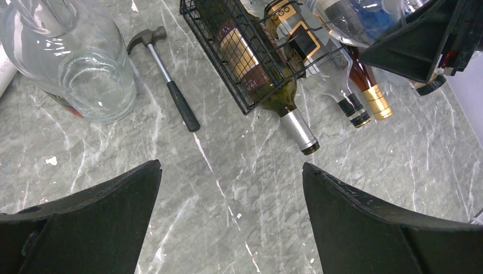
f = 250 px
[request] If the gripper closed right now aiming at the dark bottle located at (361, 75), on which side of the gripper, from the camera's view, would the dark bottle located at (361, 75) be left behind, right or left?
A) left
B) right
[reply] B)
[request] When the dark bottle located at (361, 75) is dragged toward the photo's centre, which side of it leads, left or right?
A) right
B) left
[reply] B)
